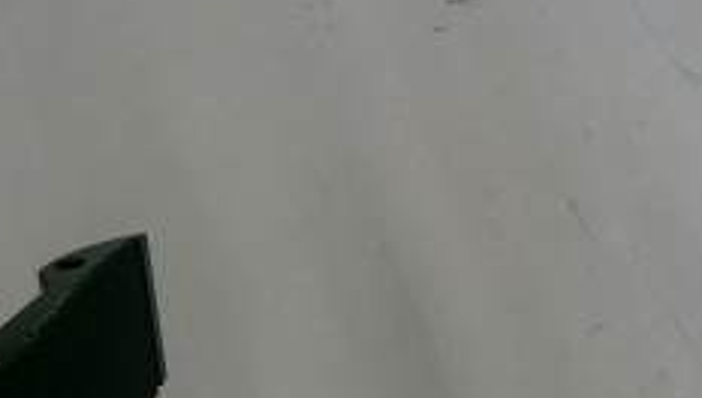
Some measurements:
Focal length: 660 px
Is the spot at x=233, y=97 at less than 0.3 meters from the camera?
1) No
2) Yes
2)
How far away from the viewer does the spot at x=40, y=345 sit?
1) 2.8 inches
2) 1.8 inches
1)
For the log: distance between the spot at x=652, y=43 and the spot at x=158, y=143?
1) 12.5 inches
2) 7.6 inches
2)
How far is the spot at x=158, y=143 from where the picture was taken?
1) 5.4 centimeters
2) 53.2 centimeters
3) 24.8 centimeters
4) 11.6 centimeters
3)
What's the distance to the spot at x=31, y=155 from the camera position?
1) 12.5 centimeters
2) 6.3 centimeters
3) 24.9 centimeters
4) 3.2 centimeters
3)
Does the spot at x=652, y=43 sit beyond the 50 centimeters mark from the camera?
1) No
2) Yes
1)
